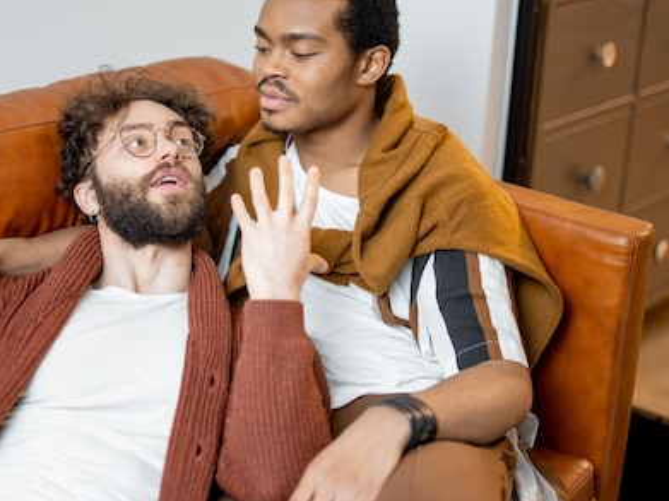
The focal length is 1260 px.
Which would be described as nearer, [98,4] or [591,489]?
[591,489]

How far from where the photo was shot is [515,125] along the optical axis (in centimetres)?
284

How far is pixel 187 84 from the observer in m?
2.16

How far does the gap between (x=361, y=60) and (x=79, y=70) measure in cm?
84

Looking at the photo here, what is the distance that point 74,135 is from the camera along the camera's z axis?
6.51 ft

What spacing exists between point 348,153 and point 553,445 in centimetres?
60

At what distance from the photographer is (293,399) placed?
65.6 inches

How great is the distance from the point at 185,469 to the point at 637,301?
0.79 m

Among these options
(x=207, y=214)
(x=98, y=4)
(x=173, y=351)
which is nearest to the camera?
(x=173, y=351)

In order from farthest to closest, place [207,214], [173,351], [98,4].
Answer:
[98,4] > [207,214] > [173,351]

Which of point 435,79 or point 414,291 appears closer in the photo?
point 414,291

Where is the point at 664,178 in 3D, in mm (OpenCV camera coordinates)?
(710, -154, 2771)

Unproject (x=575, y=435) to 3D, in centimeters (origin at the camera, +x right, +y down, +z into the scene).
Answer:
(40, 31, 211)

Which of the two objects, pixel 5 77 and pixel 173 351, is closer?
pixel 173 351

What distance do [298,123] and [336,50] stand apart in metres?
0.13

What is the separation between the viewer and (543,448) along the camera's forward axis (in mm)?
2144

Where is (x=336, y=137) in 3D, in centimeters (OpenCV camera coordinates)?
(0, -19, 210)

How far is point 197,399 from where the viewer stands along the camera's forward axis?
5.73 ft

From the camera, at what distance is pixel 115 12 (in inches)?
106

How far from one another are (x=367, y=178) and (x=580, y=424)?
54 cm

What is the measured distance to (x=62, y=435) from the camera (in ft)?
5.64

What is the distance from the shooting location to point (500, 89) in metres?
2.83

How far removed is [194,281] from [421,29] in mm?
1178
